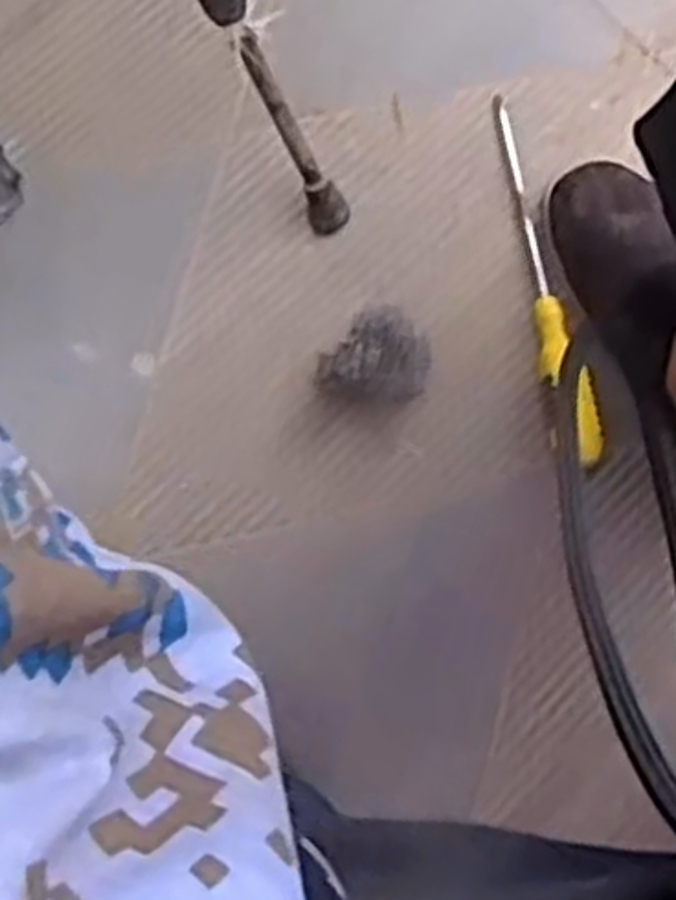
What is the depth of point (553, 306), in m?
0.80
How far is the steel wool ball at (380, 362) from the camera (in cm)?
76.6
